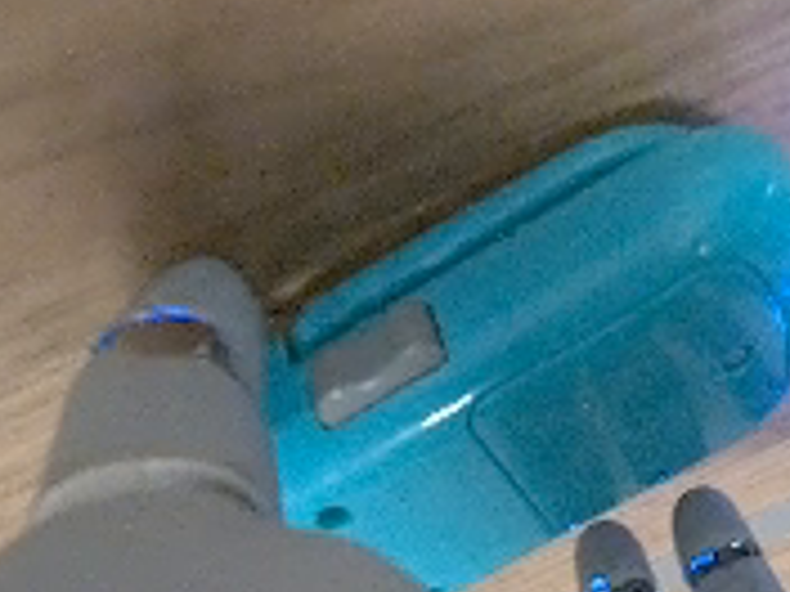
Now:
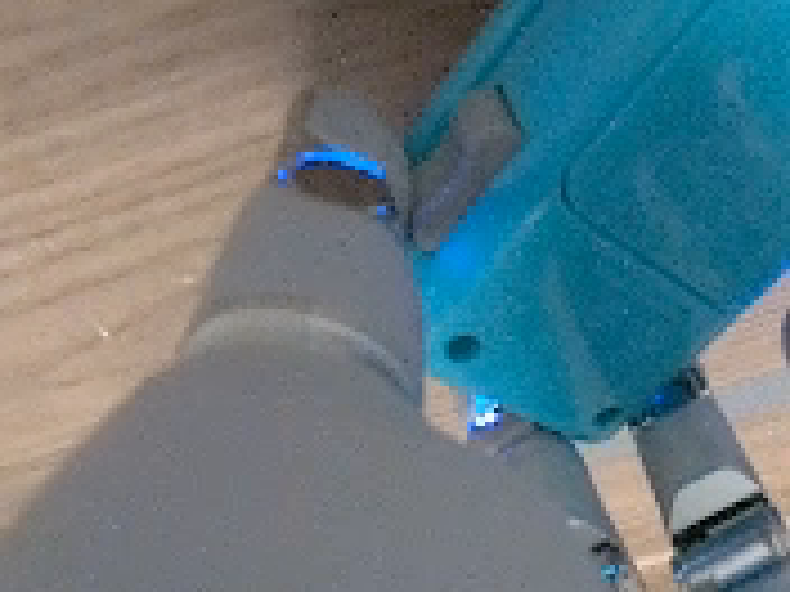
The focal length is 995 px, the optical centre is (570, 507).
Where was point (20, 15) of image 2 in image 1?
out of view
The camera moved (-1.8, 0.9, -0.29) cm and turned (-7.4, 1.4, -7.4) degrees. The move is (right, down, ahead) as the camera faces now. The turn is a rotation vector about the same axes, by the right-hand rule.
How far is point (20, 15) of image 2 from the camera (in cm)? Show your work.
Match in image 1: out of view, so can't triangulate
Estimated depth ≈ 13.0 cm
